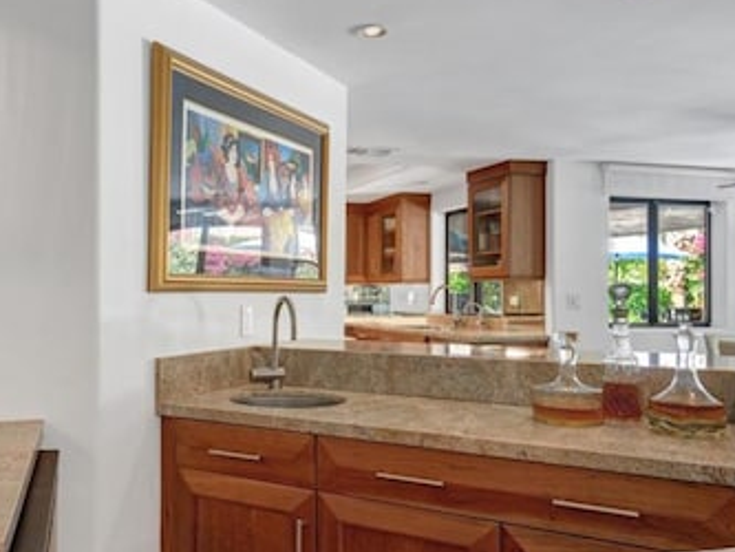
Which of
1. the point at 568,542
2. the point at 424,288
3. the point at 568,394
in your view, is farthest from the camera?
the point at 424,288

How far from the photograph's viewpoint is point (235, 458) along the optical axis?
198 centimetres

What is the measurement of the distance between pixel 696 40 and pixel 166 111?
225cm

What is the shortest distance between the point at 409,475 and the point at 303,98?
1.87 meters

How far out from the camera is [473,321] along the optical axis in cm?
563

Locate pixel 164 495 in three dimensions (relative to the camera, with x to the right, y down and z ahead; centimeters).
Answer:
(-62, 68, 207)

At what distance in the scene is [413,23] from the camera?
2.79m

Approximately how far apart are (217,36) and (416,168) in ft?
12.1

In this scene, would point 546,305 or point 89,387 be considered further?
point 546,305

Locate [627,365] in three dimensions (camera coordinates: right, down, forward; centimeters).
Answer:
(68, 24, 204)

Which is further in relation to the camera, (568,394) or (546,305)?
(546,305)

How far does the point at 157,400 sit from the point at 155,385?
5 centimetres

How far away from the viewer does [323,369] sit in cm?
248

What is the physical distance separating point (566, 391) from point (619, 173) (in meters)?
4.45

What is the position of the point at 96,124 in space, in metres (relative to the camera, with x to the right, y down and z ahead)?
(-0.74, -0.42, 1.84)

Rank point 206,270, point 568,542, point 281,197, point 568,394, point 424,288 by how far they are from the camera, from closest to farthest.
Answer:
point 568,542, point 568,394, point 206,270, point 281,197, point 424,288

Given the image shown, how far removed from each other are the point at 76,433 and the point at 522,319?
4.55 m

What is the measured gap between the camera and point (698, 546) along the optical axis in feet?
5.14

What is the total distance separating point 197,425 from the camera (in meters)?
2.04

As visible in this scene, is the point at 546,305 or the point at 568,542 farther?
the point at 546,305

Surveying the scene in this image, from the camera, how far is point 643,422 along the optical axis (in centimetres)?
197

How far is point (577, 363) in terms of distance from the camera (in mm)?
2225

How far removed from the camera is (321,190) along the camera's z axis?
3.13m
